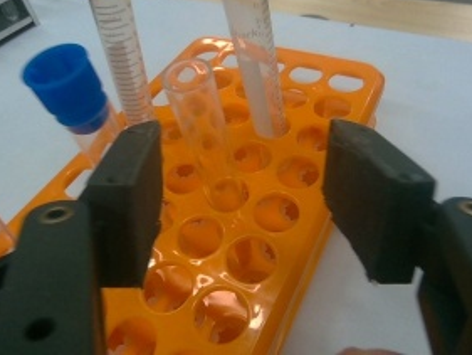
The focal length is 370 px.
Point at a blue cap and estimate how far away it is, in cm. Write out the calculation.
Location: (61, 78)
Opposite edges: (42, 50), (101, 123)
Span in pixels = √((101 - 42)² + (123 - 50)²) = 94 px
Actual span ≈ 2.3 cm
Depth = focal length · actual span / span in pixels = 370 · 2.3 / 94 = 9.1 cm
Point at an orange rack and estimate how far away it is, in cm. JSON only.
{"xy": [214, 305], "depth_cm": 12.6}
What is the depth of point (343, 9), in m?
0.38
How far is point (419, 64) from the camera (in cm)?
26.8
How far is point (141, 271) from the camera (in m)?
0.08
